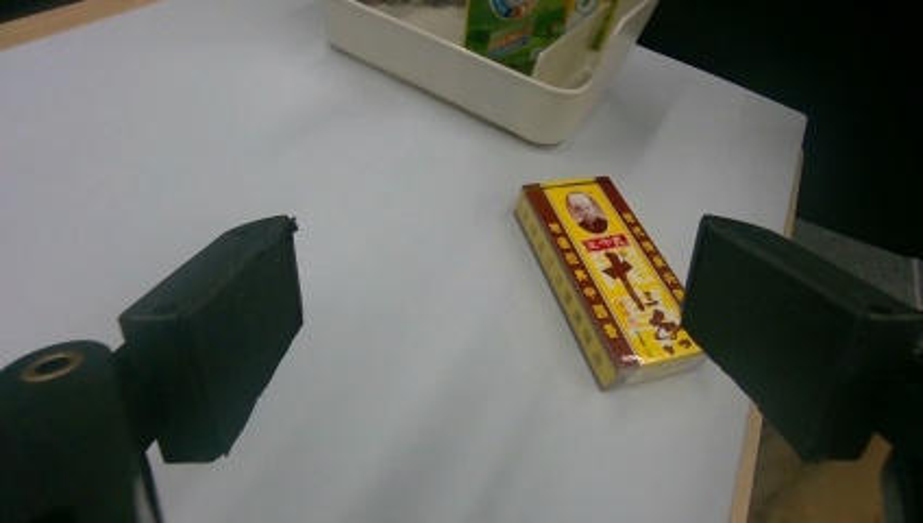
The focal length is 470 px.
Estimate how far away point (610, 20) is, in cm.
36.5
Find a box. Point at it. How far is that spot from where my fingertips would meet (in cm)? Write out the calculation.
Where the fingertips would meet: at (503, 270), depth ≈ 11.2 cm
Box: at (612, 282), depth ≈ 23.8 cm
Ahead = object depth - fingertip depth = 23.8 - 11.2 = 12.6 cm
Right of the fingertips ≈ 6.7 cm
Down from the fingertips ≈ 0.8 cm
Total distance = sqrt(ahead^2 + right^2 + down^2) = sqrt(12.6^2 + 6.7^2 + 0.8^2) = 14.3 cm
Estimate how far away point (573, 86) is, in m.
0.36
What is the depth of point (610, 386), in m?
0.22
